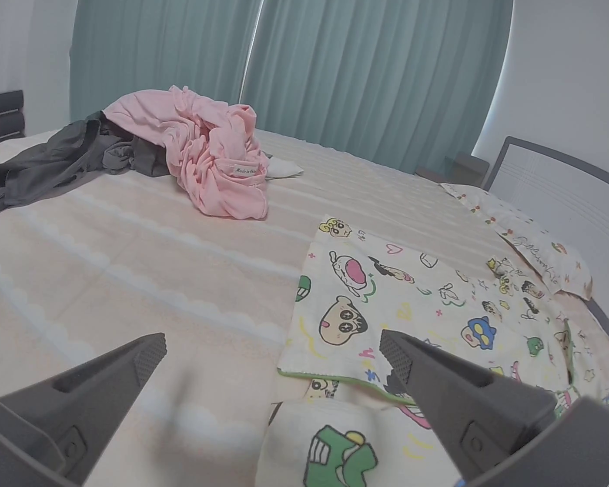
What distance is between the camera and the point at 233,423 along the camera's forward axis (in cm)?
10.7

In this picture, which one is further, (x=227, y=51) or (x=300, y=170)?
(x=227, y=51)

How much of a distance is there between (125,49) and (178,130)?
5.696ft

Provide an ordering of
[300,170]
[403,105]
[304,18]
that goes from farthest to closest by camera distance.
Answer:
1. [403,105]
2. [304,18]
3. [300,170]

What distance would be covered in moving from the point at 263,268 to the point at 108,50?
2.10 metres

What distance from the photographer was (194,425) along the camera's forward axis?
98mm

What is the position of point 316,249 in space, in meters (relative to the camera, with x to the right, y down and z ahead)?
(0.015, 0.008, 0.269)

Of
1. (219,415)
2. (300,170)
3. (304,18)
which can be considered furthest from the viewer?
(304,18)

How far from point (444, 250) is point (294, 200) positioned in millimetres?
308

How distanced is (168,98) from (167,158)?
0.516 feet

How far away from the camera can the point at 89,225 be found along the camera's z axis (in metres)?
0.18

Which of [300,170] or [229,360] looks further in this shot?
[300,170]

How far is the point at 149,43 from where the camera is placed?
941 millimetres

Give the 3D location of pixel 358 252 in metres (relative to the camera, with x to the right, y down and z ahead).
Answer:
(0.065, 0.011, 0.273)

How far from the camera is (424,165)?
1508 millimetres

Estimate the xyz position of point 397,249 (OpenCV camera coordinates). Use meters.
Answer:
(0.127, 0.010, 0.302)

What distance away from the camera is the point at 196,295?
0.570 ft

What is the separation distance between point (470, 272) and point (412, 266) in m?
0.18

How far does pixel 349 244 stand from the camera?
283 millimetres

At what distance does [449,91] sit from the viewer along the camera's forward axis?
120.0 cm

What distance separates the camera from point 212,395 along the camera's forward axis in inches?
4.59

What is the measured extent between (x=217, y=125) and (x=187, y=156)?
6.7 centimetres

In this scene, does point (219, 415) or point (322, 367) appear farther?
point (322, 367)
